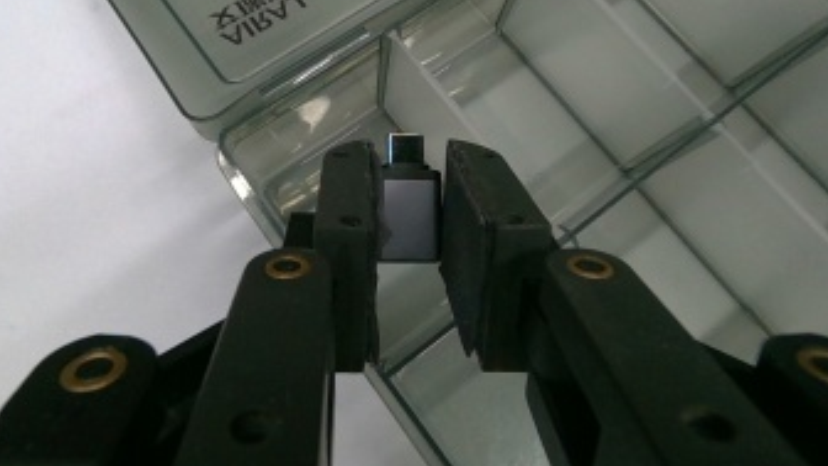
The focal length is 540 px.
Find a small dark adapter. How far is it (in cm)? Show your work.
Location: (407, 178)
Endpoints: (410, 134), (410, 260)
Size in pixels = 260 - 134 = 126 px
Actual size ≈ 2.3 cm
Distance from the camera = focal length × actual size / size in pixels = 540 × 2.3 / 126 = 9.9 cm
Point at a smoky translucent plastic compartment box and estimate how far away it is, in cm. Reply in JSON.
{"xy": [733, 45], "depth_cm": 16.1}
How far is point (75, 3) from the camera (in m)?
0.176
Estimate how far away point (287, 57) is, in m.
0.151
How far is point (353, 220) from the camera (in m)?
0.076
